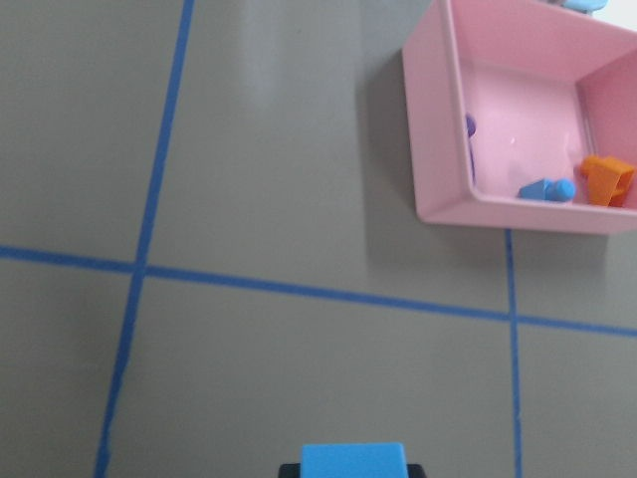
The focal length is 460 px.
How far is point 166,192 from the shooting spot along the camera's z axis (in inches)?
16.40

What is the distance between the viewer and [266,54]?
48.3 cm

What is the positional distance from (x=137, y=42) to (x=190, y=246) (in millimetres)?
203

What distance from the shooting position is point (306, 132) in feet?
1.57

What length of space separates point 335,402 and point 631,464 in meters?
0.37

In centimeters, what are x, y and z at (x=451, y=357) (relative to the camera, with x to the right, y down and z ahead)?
(13.7, 11.9, 48.0)

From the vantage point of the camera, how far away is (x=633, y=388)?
0.55m

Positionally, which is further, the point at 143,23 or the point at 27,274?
the point at 143,23

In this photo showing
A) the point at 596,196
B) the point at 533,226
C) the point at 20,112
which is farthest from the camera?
the point at 596,196

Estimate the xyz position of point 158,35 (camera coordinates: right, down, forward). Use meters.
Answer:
(-0.155, -0.199, 0.447)

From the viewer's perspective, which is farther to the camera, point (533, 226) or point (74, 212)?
point (533, 226)

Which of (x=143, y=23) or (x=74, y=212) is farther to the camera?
(x=143, y=23)

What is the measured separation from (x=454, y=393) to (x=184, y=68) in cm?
42.1

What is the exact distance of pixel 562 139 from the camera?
0.59 m

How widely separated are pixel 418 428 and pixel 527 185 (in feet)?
0.99

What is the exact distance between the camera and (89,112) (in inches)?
16.14

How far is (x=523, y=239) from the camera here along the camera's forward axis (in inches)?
21.37

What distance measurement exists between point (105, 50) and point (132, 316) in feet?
0.81

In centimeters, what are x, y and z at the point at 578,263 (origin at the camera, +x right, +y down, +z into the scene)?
(31.6, 2.6, 56.3)

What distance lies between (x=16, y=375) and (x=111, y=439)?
0.09 metres

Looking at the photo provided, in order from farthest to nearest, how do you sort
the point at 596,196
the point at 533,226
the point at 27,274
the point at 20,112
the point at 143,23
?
the point at 596,196, the point at 533,226, the point at 143,23, the point at 20,112, the point at 27,274

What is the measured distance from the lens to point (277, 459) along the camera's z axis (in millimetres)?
401

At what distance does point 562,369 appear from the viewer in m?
0.52
